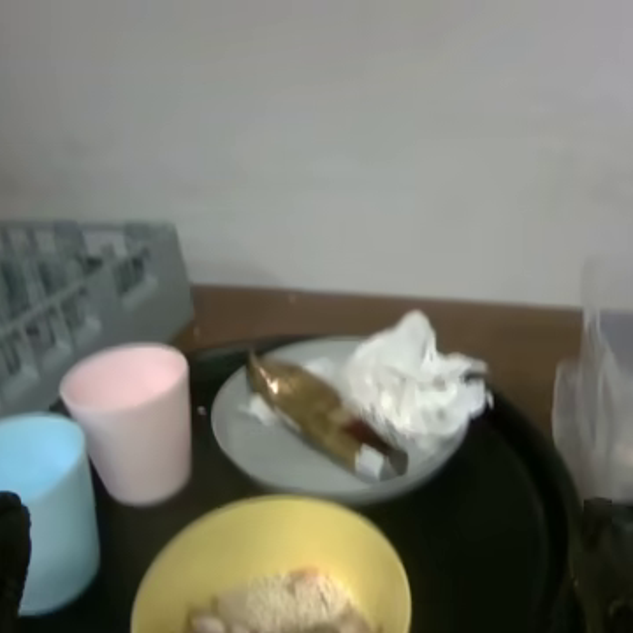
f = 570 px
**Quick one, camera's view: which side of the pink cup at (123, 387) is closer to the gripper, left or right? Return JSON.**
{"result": "right"}

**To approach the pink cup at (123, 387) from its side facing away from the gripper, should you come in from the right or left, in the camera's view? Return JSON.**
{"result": "left"}

